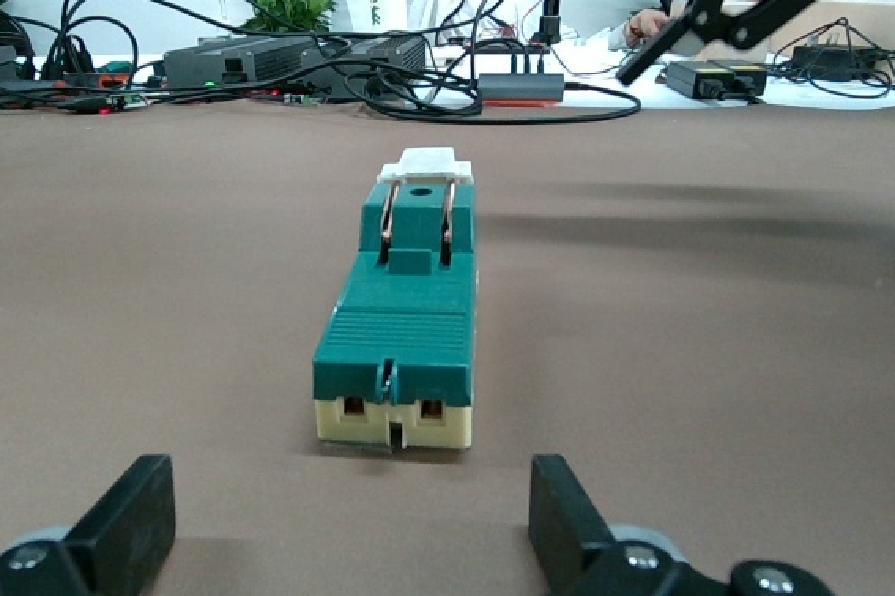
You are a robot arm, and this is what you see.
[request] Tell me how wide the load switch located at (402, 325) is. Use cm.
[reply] Around 4.3 cm
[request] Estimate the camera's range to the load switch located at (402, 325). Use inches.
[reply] Around 7.1 in
